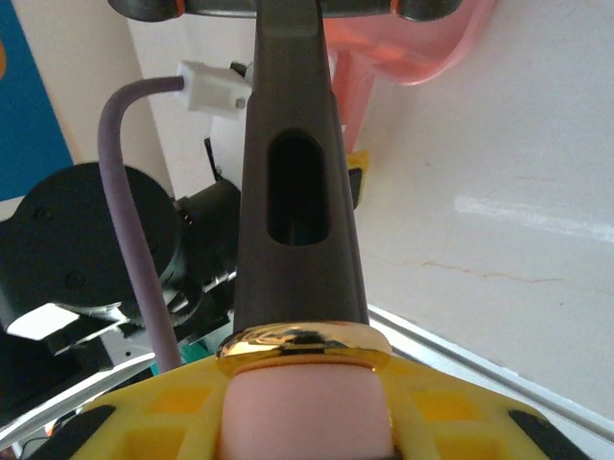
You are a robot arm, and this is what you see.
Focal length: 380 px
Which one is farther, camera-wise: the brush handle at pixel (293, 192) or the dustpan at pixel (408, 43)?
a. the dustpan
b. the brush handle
a.
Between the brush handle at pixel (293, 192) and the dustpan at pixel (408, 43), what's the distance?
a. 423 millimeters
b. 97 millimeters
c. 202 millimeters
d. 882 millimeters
c.
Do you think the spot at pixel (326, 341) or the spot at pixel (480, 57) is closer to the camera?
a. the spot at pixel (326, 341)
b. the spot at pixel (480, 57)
a.
